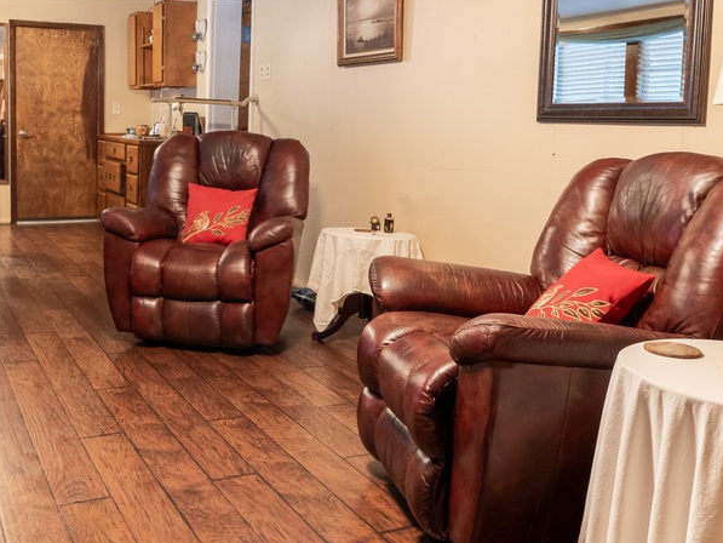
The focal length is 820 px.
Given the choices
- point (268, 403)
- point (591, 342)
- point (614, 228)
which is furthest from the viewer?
point (268, 403)

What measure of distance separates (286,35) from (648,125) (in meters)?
2.98

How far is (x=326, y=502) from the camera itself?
2426mm

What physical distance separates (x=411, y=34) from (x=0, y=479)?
2.77 m

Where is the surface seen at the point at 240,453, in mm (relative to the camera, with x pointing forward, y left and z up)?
(2715, 418, -589)

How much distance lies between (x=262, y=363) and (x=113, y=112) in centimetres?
488

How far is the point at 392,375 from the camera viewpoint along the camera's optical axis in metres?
2.23

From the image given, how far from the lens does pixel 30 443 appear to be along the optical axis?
266 centimetres

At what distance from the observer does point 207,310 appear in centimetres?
371

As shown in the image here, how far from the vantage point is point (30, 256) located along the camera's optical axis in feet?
19.5

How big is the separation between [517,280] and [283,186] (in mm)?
1641

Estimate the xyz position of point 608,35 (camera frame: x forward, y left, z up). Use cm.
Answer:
(296, -85, 84)

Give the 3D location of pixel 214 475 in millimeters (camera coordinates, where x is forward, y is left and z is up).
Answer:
(2539, 469, -619)

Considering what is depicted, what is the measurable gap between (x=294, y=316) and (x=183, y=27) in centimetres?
339

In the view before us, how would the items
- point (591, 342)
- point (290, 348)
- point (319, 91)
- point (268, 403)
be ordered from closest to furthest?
point (591, 342)
point (268, 403)
point (290, 348)
point (319, 91)

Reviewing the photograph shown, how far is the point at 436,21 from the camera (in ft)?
12.6

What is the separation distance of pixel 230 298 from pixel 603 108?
5.78ft

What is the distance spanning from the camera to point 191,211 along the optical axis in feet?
13.5

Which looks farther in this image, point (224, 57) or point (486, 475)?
point (224, 57)

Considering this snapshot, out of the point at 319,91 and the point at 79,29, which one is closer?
the point at 319,91

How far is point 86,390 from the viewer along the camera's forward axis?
10.4 feet

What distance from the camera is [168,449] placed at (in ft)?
8.87

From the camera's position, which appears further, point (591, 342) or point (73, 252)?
point (73, 252)
